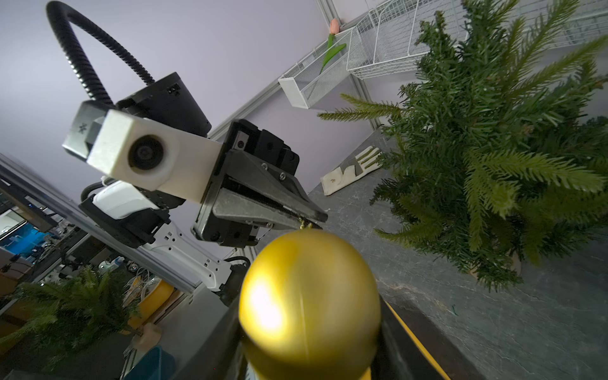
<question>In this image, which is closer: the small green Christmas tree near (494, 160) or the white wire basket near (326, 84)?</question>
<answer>small green Christmas tree</answer>
